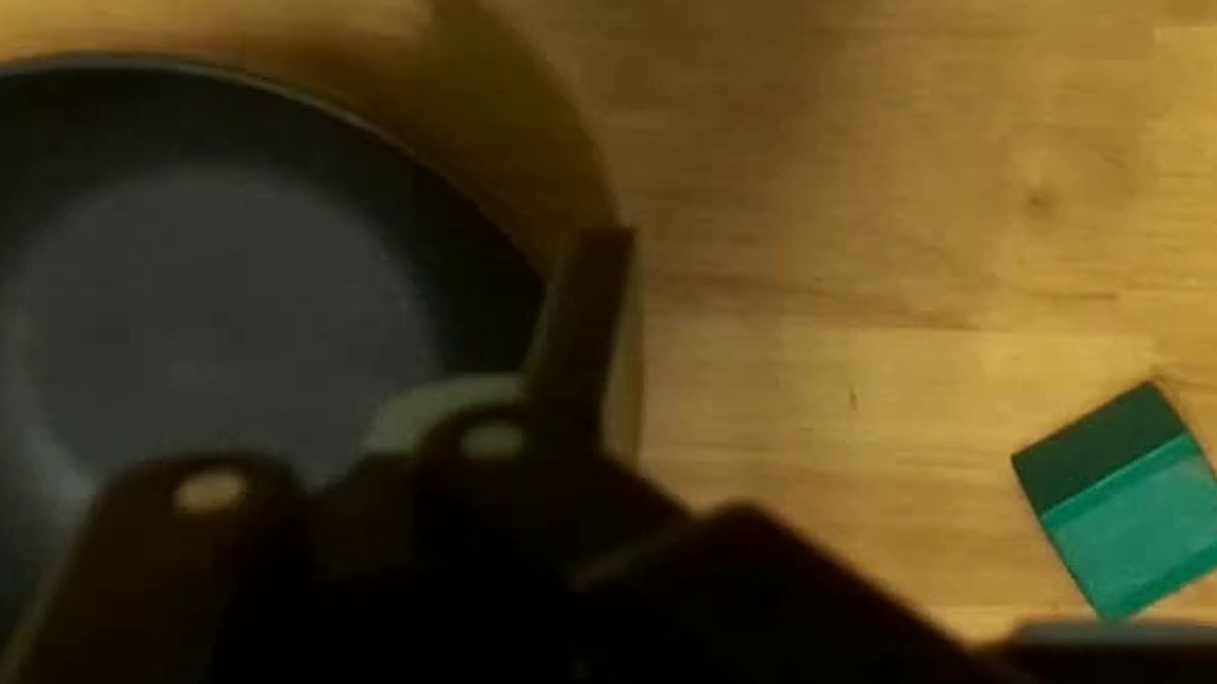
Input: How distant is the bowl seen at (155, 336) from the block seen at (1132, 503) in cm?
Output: 22.2
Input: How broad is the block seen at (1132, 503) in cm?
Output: 4.2
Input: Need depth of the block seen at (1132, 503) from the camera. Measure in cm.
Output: 35.6
